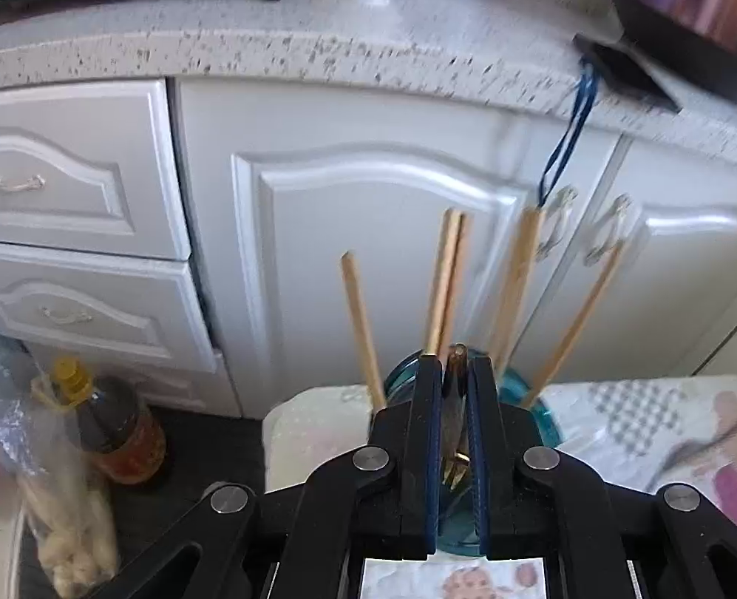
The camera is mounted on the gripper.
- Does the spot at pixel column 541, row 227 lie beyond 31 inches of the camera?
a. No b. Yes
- a
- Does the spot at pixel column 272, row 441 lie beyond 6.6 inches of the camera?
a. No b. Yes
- b
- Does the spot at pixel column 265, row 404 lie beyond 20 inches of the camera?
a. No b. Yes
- b
